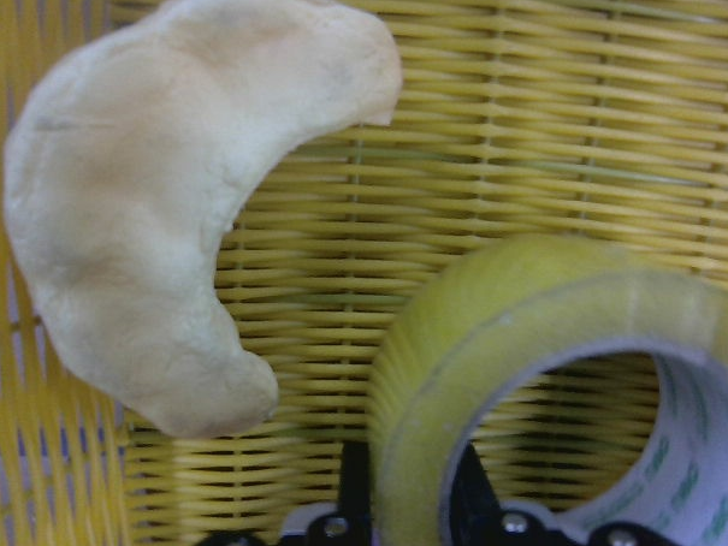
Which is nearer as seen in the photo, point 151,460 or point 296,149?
point 296,149

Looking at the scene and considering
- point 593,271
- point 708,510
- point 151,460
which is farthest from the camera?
point 151,460

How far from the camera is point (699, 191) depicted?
0.569 feet

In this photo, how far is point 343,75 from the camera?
13.6 cm

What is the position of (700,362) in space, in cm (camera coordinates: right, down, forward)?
(8.0, 2.1, 13.1)

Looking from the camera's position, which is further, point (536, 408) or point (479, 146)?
point (536, 408)

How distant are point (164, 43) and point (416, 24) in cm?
7.2

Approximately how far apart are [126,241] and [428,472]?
8.9 centimetres

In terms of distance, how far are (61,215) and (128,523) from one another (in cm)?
12.2

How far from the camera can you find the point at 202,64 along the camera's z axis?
0.13 meters

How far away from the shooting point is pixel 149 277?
0.14 m

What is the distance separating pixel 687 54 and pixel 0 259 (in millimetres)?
210

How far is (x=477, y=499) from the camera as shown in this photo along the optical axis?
12.6cm

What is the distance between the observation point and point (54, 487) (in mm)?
178

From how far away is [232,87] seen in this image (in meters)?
0.13

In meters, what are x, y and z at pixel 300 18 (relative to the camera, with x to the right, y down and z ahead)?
(-0.015, -0.060, 0.130)

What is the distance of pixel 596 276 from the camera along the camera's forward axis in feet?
0.42

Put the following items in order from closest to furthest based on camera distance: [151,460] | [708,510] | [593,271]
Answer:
1. [593,271]
2. [708,510]
3. [151,460]

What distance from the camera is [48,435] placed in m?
0.17

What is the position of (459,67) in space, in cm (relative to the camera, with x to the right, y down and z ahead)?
(2.8, -6.0, 16.3)

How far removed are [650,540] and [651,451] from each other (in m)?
0.10

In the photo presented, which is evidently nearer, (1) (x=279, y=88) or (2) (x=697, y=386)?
(1) (x=279, y=88)

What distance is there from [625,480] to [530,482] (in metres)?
0.03
